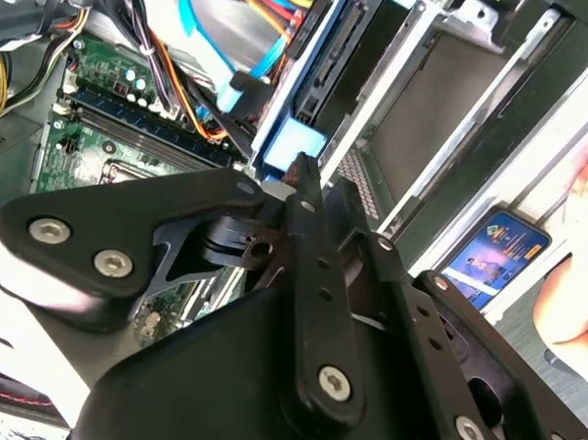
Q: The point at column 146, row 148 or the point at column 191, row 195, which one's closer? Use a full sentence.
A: Out of the point at column 191, row 195 and the point at column 146, row 148, closest to the camera is the point at column 191, row 195.
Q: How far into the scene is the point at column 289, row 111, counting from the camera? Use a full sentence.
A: In camera coordinates, the point at column 289, row 111 has a depth of 7.7 in.
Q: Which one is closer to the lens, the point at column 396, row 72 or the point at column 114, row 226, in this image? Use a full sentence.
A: Between the point at column 396, row 72 and the point at column 114, row 226, the lens is nearest to the point at column 114, row 226.
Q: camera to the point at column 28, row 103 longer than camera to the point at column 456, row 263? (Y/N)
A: N
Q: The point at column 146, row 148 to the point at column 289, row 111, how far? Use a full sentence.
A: Between the point at column 146, row 148 and the point at column 289, row 111, the distance is 7.5 in.
